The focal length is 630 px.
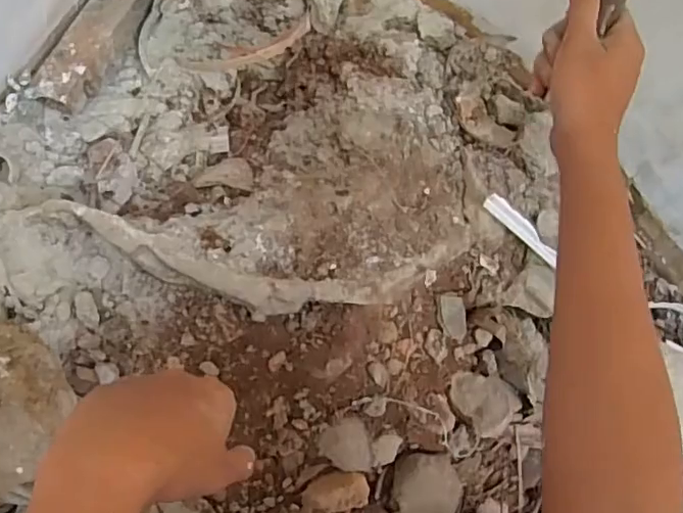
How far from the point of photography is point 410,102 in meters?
0.717

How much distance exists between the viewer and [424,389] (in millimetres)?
689

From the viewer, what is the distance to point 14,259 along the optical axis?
553mm

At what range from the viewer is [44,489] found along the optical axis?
22.7cm

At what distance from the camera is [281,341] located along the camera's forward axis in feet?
2.121

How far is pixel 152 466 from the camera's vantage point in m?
0.248

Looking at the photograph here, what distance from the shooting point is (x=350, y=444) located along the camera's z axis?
0.661 m

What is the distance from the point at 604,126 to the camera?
36.4cm

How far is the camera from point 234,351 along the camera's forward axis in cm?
63.4
